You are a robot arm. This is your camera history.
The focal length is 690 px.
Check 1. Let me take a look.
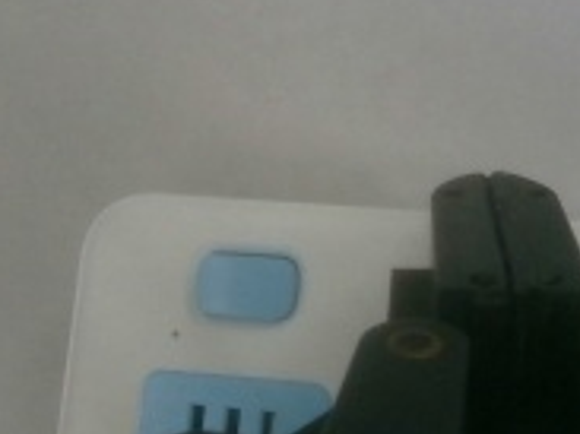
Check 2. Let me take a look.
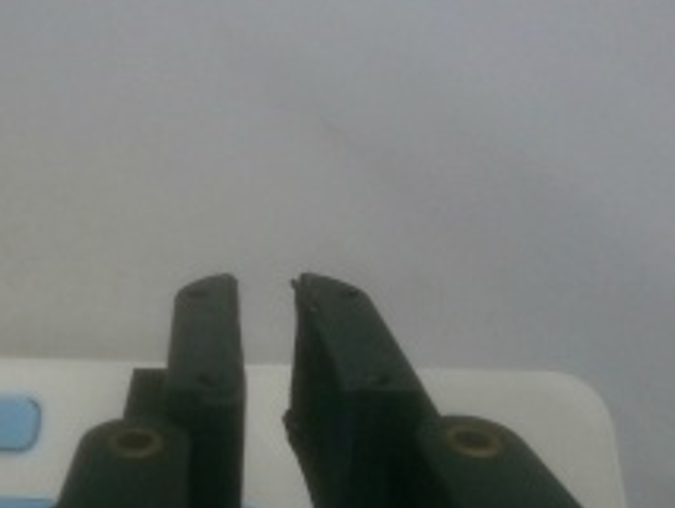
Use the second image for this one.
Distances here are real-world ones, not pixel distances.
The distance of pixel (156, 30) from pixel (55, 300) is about 3.9 inches.
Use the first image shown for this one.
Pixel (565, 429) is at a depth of 2.9 inches.
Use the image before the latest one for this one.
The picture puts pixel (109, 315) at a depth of 5.3 inches.
